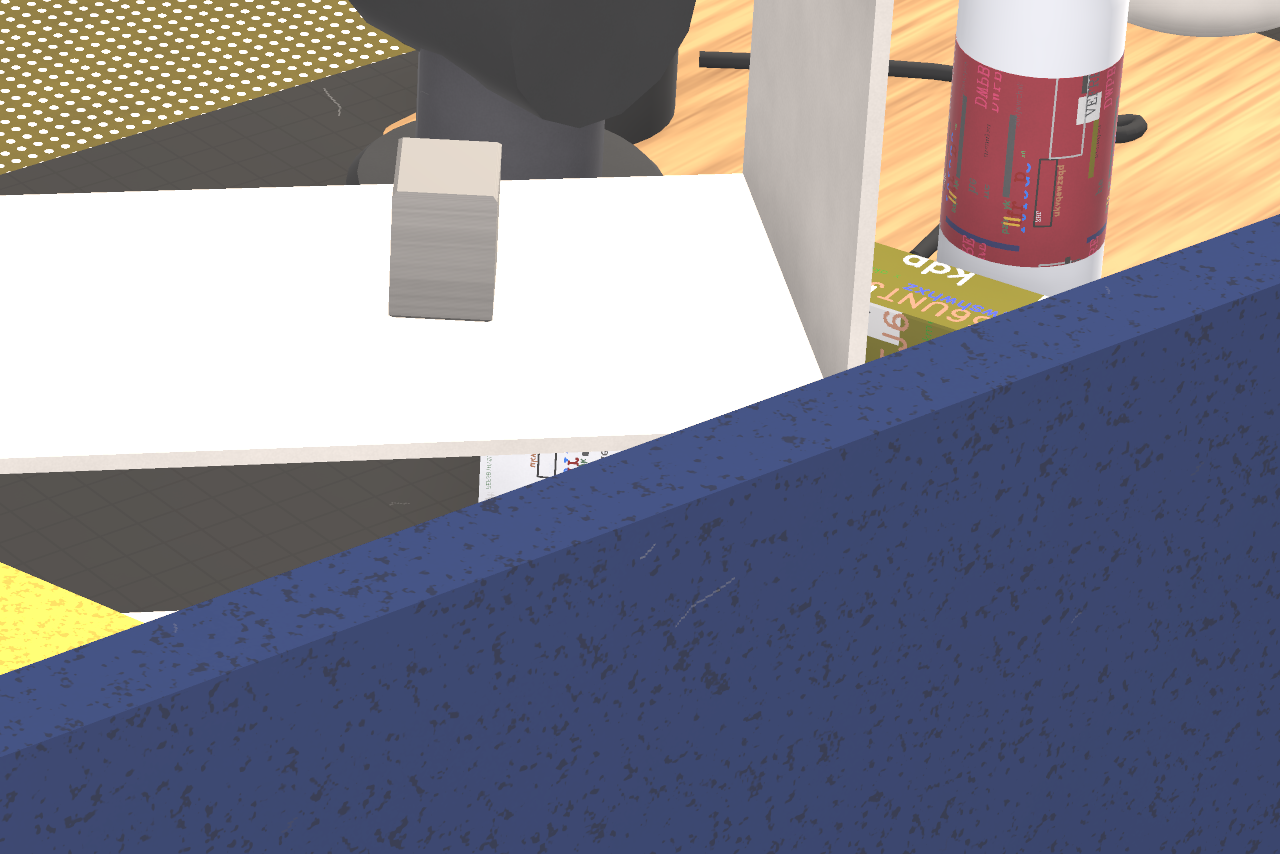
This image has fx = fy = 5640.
How far would I have to move to get from the point at x=277, y=315 to the block at x=444, y=229 in a straight line?
Answer:
0.2 feet
Using depth, how far is the point at x=386, y=164 from the point at x=1157, y=731?
Answer:
3.4 feet
Estimate how far from the lens the block at x=444, y=229 is.
Answer:
5.6 feet
depth of the point at x=303, y=178
Answer:
7.0 feet
